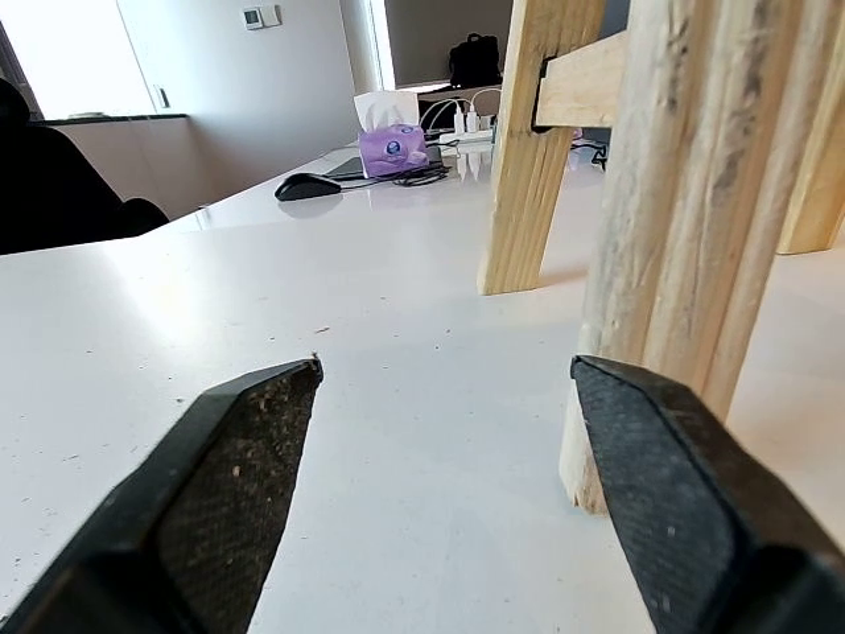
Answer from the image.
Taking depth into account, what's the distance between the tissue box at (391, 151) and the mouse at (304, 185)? 172 mm
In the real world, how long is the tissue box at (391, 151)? 117 mm
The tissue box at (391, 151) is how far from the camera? 735 mm
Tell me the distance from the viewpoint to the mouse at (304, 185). 737 mm
